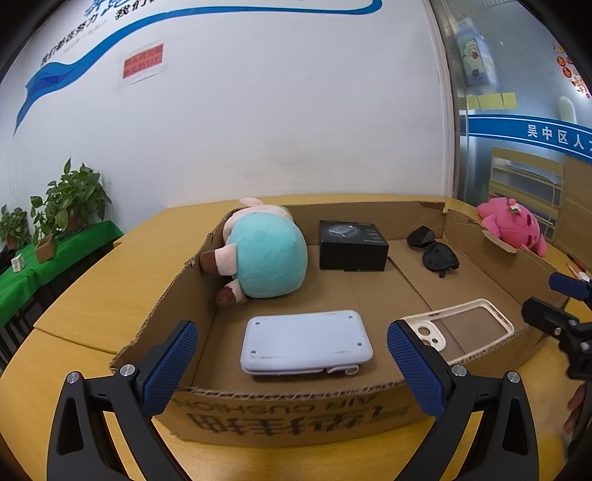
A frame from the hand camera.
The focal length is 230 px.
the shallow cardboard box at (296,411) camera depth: 9.2 cm.
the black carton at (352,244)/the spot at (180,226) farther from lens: The spot at (180,226).
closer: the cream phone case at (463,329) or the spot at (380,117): The cream phone case at (463,329).
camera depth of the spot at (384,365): 17.7 cm.
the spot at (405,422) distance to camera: 11.7 cm.
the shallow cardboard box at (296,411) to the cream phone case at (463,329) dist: 21.8 cm.
